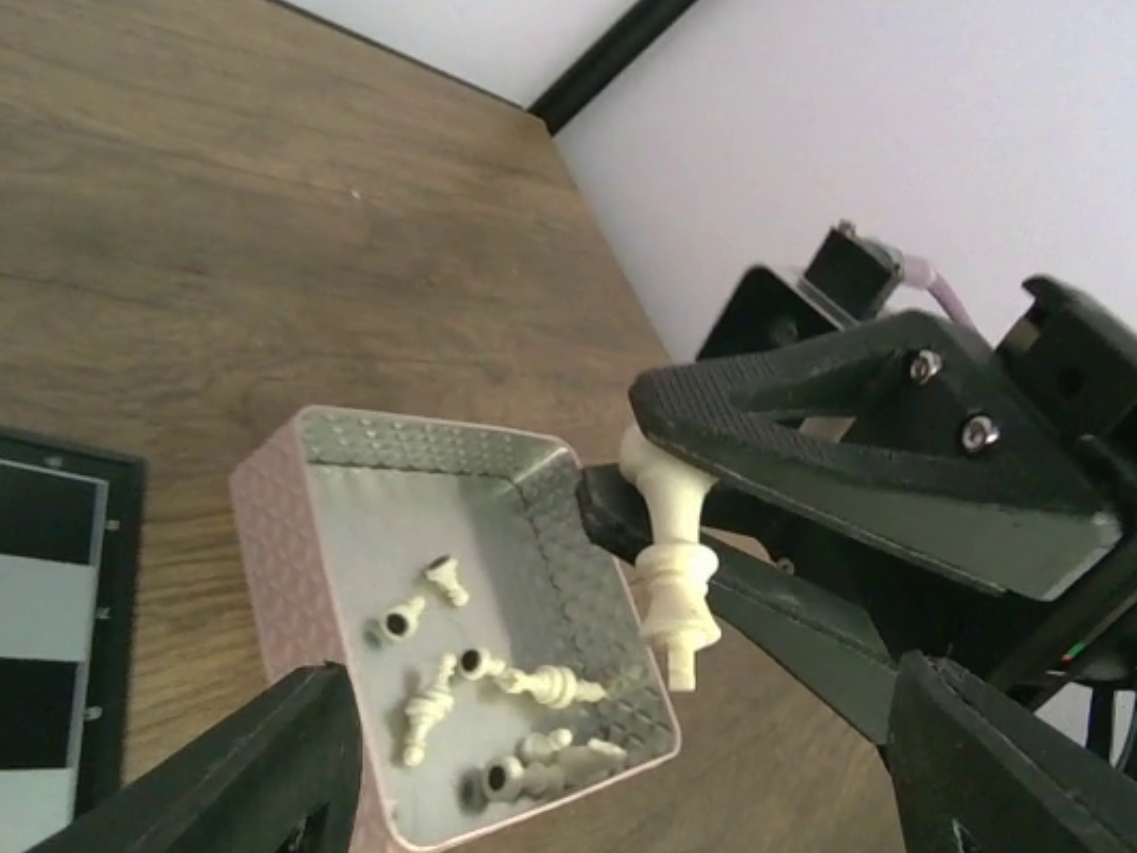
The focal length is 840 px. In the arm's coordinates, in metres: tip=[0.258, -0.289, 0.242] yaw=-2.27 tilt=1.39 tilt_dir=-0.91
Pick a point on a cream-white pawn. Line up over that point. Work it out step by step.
Cream-white pawn: pixel (677, 566)
Where the gripper would land: below the picture
Gap right in the picture ≈ 0.019 m
Gap up in the picture ≈ 0.036 m
Picture right, in the arm's axes = (cos(yaw), sin(yaw)) = (cos(-2.27), sin(-2.27)) = (-0.644, -0.765)
Picture up, in the arm's axes = (-sin(yaw), cos(yaw)) = (0.765, -0.644)
Move = gap right * picture right + gap up * picture up = 0.019 * (-0.644, -0.765) + 0.036 * (0.765, -0.644) = (0.015, -0.038) m
New position = tip + move = (0.258, -0.289) + (0.015, -0.038) = (0.273, -0.327) m
Length of the move = sqrt(0.015^2 + (-0.038)^2) = 0.041 m
Lined up already (within 0.02 m)? 0.041 >= 0.02, so no
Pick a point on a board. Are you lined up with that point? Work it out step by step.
Board: pixel (37, 517)
Where the gripper would land: below the picture
Gap right in the picture ≈ -0.046 m
Gap up in the picture ≈ 0.130 m
Picture right, in the arm's axes = (cos(yaw), sin(yaw)) = (cos(-2.27), sin(-2.27)) = (-0.644, -0.765)
Picture up, in the arm's axes = (-sin(yaw), cos(yaw)) = (0.765, -0.644)
Move = gap right * picture right + gap up * picture up = -0.046 * (-0.644, -0.765) + 0.130 * (0.765, -0.644) = (0.129, -0.049) m
New position = tip + move = (0.258, -0.289) + (0.129, -0.049) = (0.387, -0.338) m
Length of the move = sqrt(0.129^2 + (-0.049)^2) = 0.138 m
Lined up (within 0.02 m)? 0.138 >= 0.02, so no
